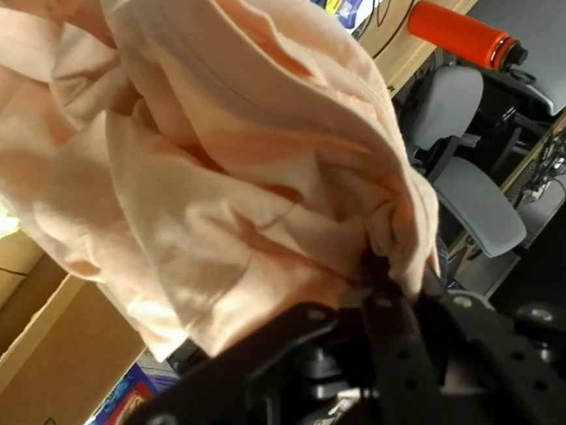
Input: Compute the depth of the point at [264, 265] in camera coordinates. (Unit: centimeters)
Output: 15.3 cm
Input: Depth reading at the point at [183, 148] in centimeters?
Output: 16.6 cm
Input: Compare the point at [527, 158] with the point at [287, 313]: which one is closer to the camera?
Output: the point at [287, 313]
Input: Depth reading at the point at [337, 226] in centimeters?
Output: 15.1 cm
Input: what is distance of the point at [546, 237] to the camera
(Unit: centimeters)
Output: 266.7 cm
Input: i need the depth for the point at [498, 97]
(Unit: centimeters)
Output: 252.0 cm
Input: I need the actual distance from the point at [287, 313] to the point at [183, 148], not the on-screen one. (Unit: centimeters)
Output: 7.5 cm
